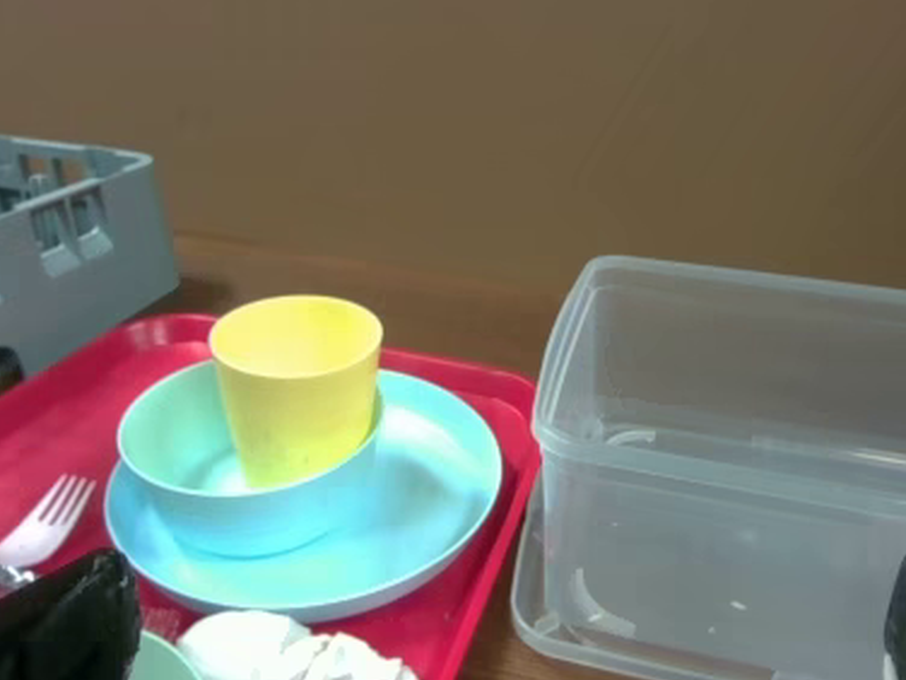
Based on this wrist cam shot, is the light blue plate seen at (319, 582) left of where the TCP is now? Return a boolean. true
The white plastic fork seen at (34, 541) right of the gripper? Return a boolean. false
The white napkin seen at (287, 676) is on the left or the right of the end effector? left
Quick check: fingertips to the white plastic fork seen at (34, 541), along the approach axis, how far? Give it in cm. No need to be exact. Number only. 19
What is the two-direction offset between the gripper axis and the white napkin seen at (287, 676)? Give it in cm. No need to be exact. 8 to the left; 15 down
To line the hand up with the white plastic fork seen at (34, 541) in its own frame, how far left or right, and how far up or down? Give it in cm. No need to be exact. 21 to the left; 17 down
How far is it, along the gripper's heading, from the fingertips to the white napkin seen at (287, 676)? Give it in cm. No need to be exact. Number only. 12
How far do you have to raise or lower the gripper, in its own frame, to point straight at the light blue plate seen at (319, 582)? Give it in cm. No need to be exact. 18 down
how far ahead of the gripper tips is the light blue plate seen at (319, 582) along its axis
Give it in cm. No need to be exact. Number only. 18
